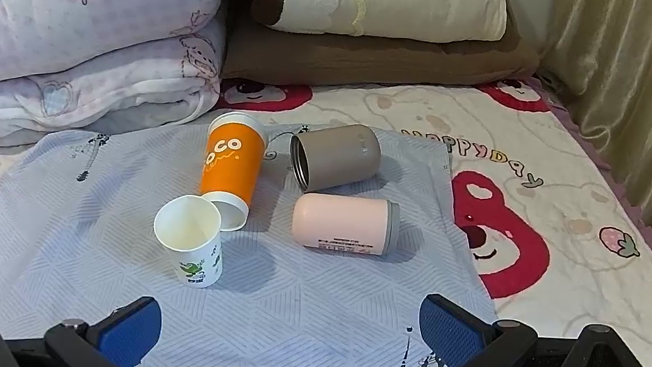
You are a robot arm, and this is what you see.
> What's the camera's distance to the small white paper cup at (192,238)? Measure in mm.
approximately 391 mm
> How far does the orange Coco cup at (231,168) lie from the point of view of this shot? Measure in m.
approximately 0.471 m
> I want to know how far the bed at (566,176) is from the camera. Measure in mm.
approximately 595 mm
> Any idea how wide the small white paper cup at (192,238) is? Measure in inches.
approximately 2.3 in
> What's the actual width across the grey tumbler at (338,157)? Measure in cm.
approximately 7.3 cm
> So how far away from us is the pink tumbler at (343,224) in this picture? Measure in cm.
approximately 43.2 cm
